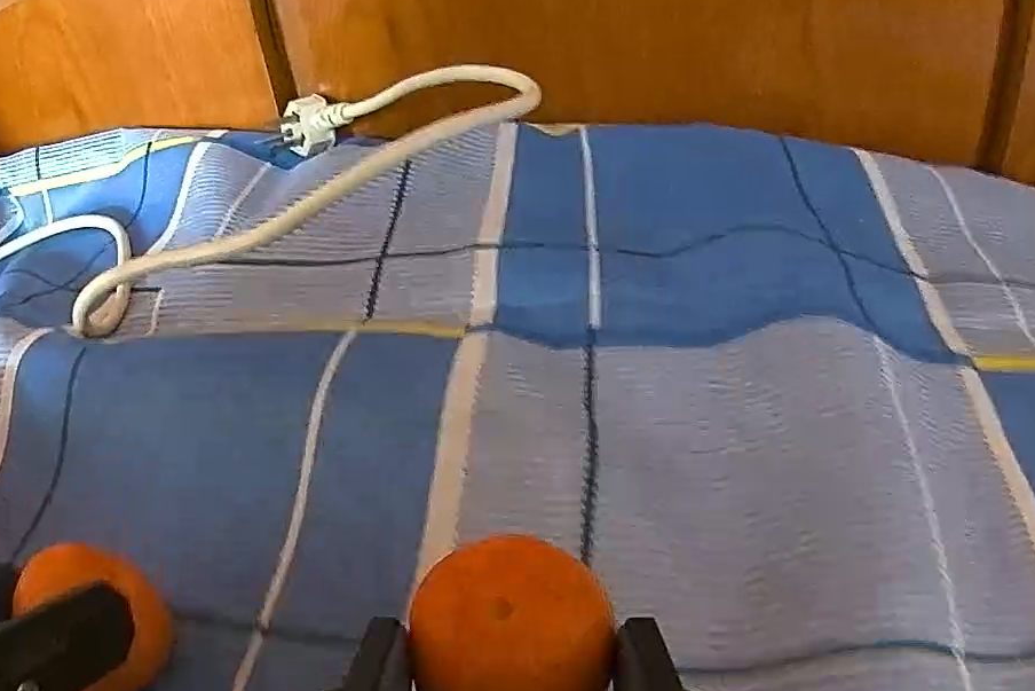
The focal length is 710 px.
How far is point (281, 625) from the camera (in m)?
0.164
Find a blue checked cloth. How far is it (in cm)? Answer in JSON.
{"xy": [1025, 499], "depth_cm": 16.1}
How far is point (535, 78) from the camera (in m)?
0.318
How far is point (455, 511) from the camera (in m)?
0.179
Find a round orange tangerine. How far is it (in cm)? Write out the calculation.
Pixel: (510, 622)
Endpoints: (410, 641), (613, 641)
Apparent span = 613 - 410 = 203 px
True span ≈ 3.5 cm
Distance from the camera = focal length × true span / apparent span = 710 × 3.5 / 203 = 12.2 cm
